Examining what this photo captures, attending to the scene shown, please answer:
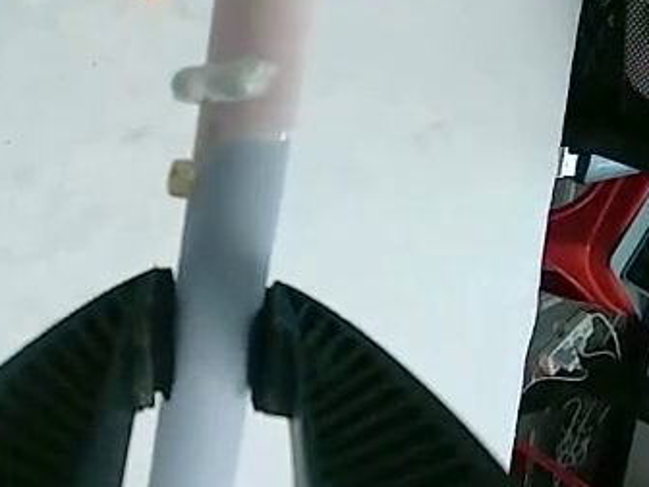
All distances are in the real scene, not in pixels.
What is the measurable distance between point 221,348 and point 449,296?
39.9cm

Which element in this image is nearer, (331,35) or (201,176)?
(201,176)

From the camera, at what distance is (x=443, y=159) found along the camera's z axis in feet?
1.56

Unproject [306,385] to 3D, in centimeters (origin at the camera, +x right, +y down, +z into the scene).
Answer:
(-0.2, 1.8, 11.4)

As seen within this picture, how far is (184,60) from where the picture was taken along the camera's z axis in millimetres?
338

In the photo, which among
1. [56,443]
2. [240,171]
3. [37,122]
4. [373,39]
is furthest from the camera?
[373,39]

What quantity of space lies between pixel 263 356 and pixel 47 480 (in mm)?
46

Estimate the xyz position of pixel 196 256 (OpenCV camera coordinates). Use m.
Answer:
(-0.020, 0.002, 0.135)

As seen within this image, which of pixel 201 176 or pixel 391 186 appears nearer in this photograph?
pixel 201 176

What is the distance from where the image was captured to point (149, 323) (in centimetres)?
12.7

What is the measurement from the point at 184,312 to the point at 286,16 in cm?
4.8

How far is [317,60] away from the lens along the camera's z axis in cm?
38.8

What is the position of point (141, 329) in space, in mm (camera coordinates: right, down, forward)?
(-26, 12, 124)

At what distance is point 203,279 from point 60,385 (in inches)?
1.24

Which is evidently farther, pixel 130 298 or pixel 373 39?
pixel 373 39

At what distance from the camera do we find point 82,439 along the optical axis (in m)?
0.10

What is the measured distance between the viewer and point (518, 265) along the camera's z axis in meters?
0.56

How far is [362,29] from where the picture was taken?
15.76 inches

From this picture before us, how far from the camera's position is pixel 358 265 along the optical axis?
45.8 centimetres

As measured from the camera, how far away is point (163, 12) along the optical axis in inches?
12.74

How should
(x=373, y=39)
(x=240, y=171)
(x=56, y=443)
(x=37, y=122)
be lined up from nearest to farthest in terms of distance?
(x=56, y=443) < (x=240, y=171) < (x=37, y=122) < (x=373, y=39)

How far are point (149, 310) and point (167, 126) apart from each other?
0.741 ft
